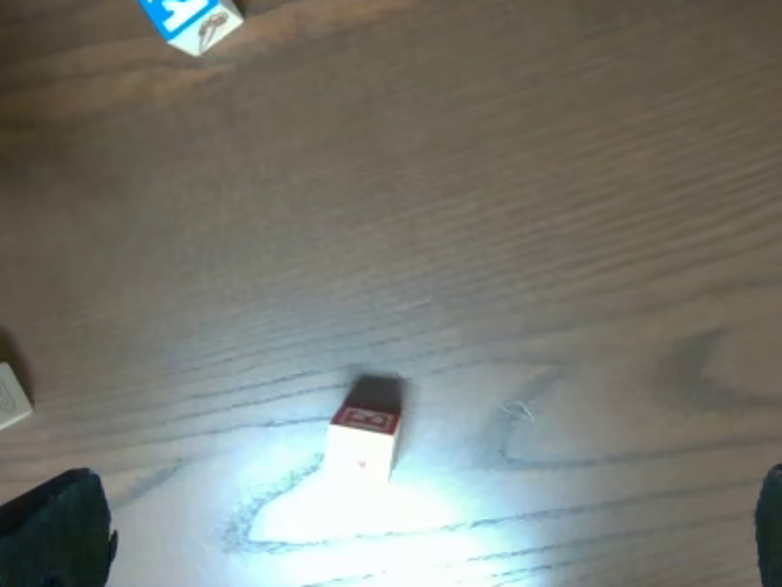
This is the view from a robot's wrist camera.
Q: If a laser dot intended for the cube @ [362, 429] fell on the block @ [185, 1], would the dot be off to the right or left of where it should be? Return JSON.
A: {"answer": "left"}
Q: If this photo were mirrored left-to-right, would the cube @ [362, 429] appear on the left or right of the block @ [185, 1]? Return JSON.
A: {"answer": "left"}
